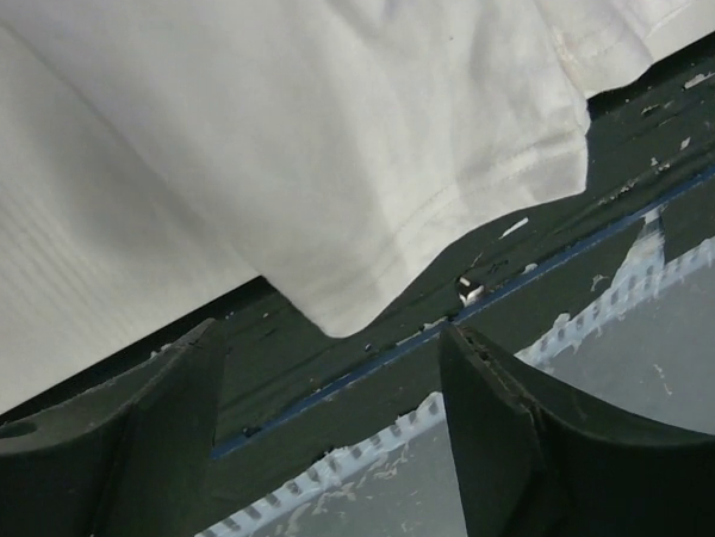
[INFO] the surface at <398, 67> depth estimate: 14.1 cm
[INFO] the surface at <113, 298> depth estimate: 15.5 cm
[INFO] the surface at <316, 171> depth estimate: 14.9 cm
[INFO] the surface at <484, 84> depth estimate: 14.6 cm
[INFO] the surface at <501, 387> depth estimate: 9.5 cm
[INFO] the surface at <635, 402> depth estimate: 34.7 cm
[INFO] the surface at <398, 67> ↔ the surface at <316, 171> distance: 3.6 cm
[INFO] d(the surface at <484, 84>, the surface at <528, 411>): 9.9 cm
